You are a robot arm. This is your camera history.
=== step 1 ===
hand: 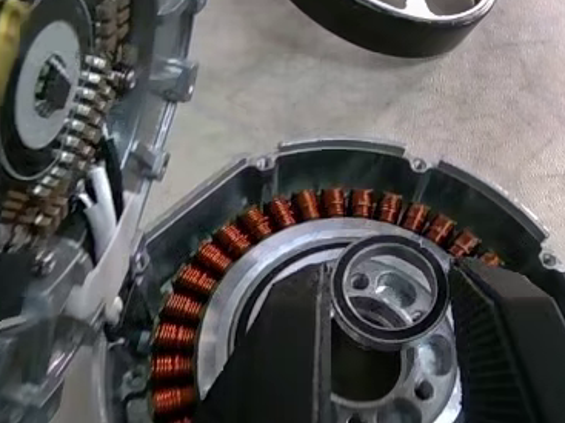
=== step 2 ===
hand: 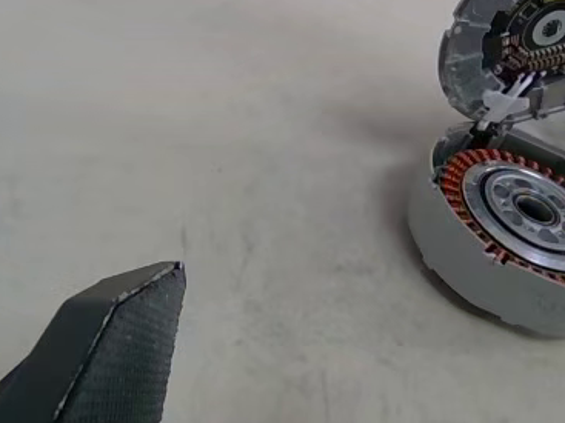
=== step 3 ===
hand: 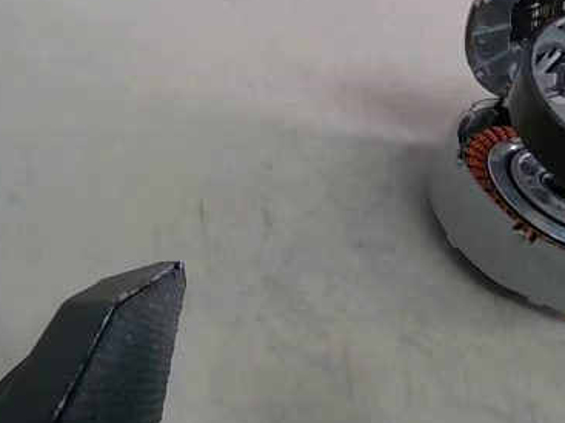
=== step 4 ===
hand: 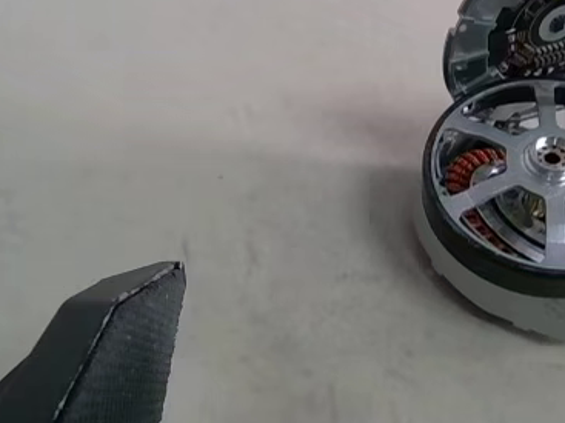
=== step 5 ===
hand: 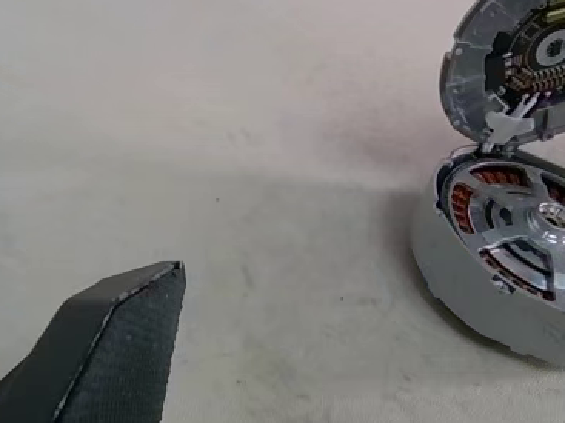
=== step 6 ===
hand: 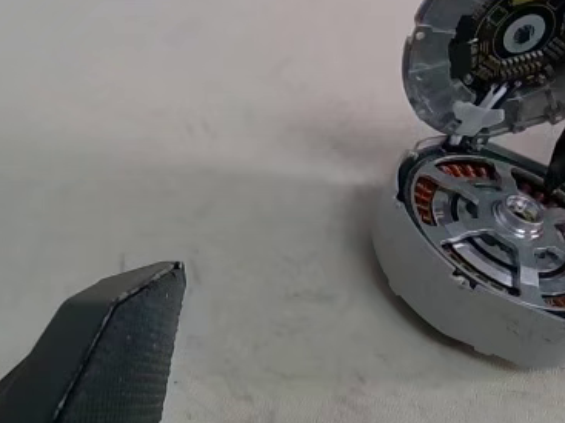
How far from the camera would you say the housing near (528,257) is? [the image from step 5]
7 inches
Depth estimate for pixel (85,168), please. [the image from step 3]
8 inches
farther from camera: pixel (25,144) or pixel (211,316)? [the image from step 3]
Pixel (25,144)
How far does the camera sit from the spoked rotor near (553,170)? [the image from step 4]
7 inches
